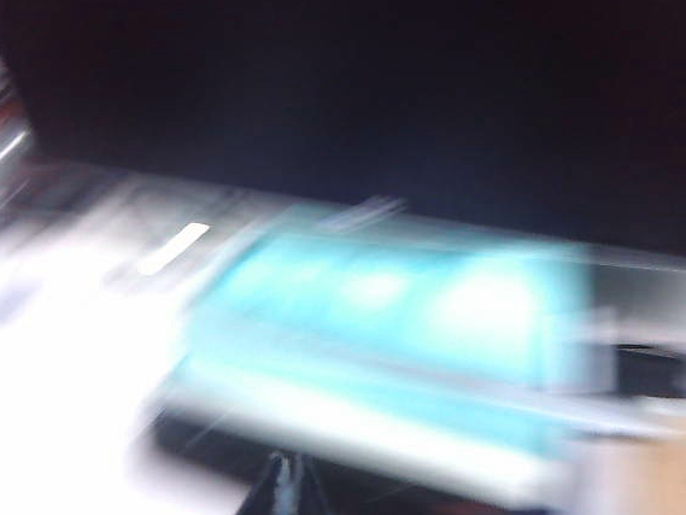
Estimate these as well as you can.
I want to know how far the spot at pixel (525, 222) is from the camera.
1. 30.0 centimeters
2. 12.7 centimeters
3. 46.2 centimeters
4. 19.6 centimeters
1. 30.0 centimeters
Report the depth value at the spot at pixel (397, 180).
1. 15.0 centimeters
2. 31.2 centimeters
2. 31.2 centimeters
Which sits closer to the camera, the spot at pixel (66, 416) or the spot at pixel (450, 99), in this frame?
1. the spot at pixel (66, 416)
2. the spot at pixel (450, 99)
2. the spot at pixel (450, 99)
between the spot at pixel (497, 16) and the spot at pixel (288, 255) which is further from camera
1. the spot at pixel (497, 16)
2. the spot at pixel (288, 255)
2. the spot at pixel (288, 255)
